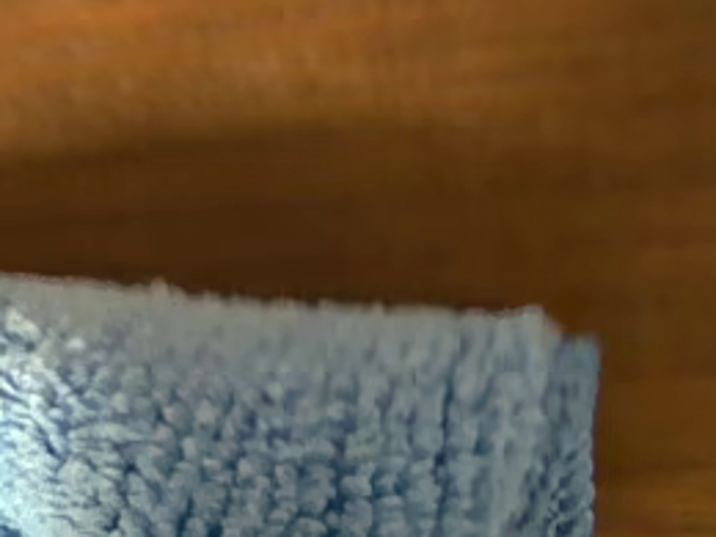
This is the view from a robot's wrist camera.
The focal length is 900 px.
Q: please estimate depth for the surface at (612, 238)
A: Estimated at 4.7 in.
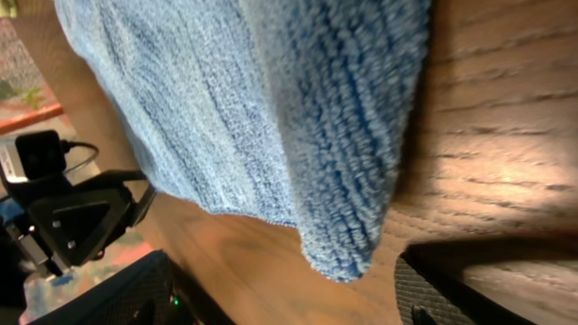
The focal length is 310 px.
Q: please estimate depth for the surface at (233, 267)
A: Estimated at 9.8 in.
